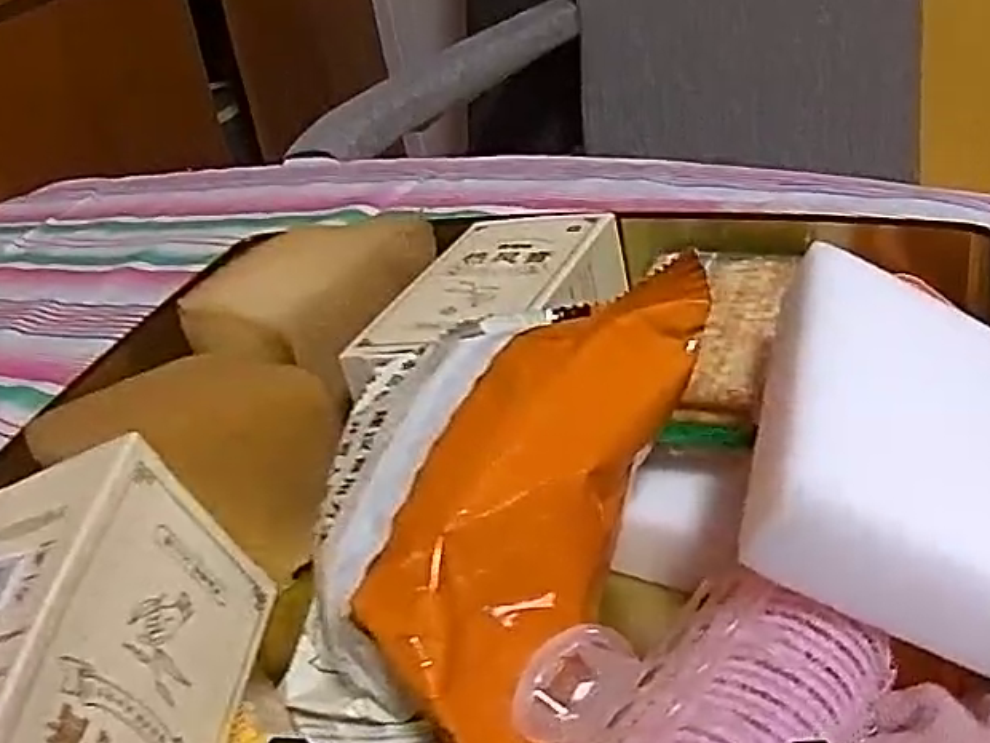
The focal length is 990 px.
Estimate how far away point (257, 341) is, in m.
0.278
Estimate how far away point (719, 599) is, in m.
0.176
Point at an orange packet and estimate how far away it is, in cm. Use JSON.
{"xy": [508, 521], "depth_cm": 17.6}
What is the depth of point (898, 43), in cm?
81.6
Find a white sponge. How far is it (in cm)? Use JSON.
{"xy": [898, 456], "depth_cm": 15.9}
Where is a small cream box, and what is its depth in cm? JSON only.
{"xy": [526, 261], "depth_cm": 28.5}
